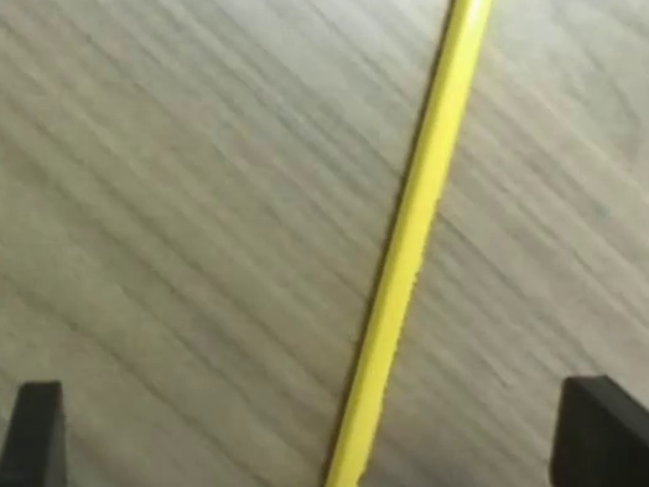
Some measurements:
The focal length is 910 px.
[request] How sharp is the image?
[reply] Somewhat soft and blurry
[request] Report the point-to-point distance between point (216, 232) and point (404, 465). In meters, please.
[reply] around 0.068 metres
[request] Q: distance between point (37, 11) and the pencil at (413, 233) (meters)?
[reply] around 0.091 metres
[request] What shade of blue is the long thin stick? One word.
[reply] Yellow
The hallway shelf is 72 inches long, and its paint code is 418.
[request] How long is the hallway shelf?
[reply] 72 inches
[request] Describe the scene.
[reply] A long, thin yellow stick that looks like a pencil lies across a greyish-brown surface with a wood-grain pattern, running out of view at the top and bottom. Two dark shapes, likely gripper fingers, show at the lower left and lower right edges.
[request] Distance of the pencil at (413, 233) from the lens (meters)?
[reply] around 0.197 metres
